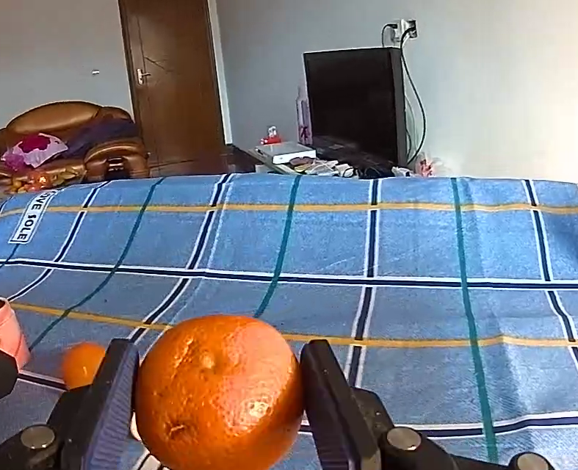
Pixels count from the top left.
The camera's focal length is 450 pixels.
Comparing the point at (x=556, y=452) and the point at (x=367, y=158), the smaller distance from the camera belongs to the point at (x=556, y=452).
Comparing the point at (x=180, y=38) and the point at (x=372, y=417), the smaller distance from the camera belongs to the point at (x=372, y=417).
Comparing the point at (x=536, y=451) and the point at (x=166, y=84), the smaller distance from the camera belongs to the point at (x=536, y=451).
The point at (x=485, y=443) sits 19.6 cm from the camera.
distance from the point at (x=166, y=84) to the point at (x=367, y=158) is roughly 313.2 cm
The distance from the point at (x=485, y=443) to the point at (x=556, y=452) is 4.0 cm.
